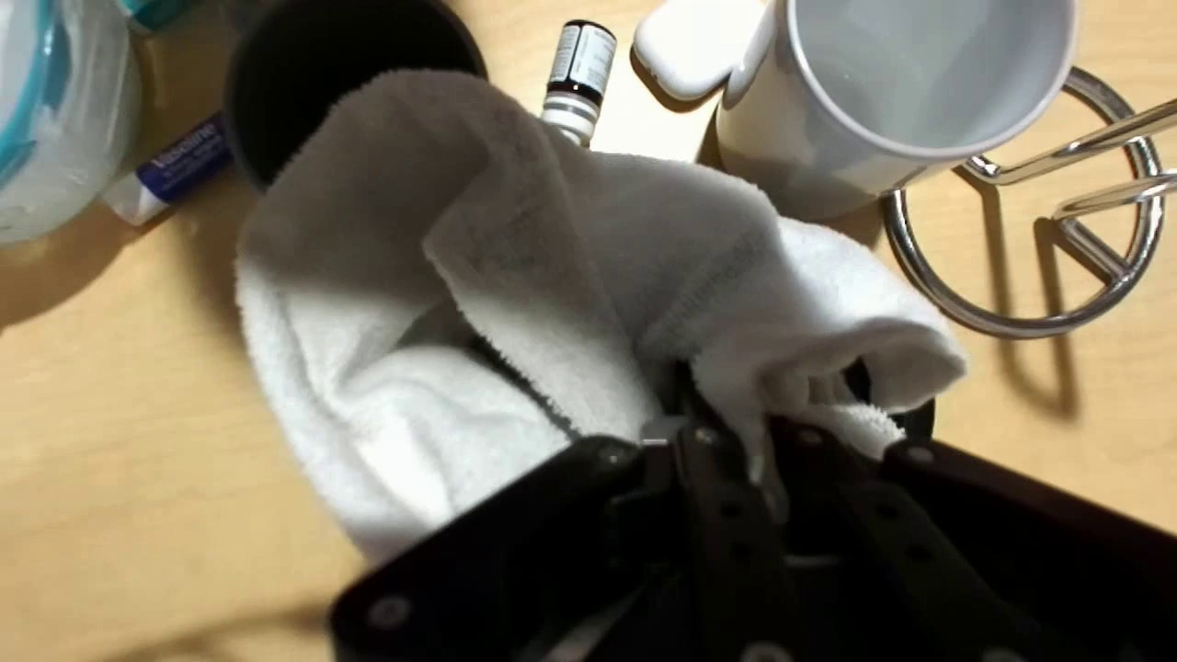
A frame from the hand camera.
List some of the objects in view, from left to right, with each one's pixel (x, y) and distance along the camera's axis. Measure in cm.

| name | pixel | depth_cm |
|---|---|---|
| teal plastic object | [46, 76] | 23.2 |
| clear plastic container | [70, 81] | 23.9 |
| white plastic object | [128, 198] | 29.3 |
| blue and white tube | [162, 181] | 29.3 |
| black cup | [288, 72] | 24.6 |
| white plastic object | [576, 117] | 29.8 |
| small medicine bottle | [579, 75] | 29.4 |
| white plastic object | [690, 48] | 30.6 |
| white mug | [831, 108] | 20.1 |

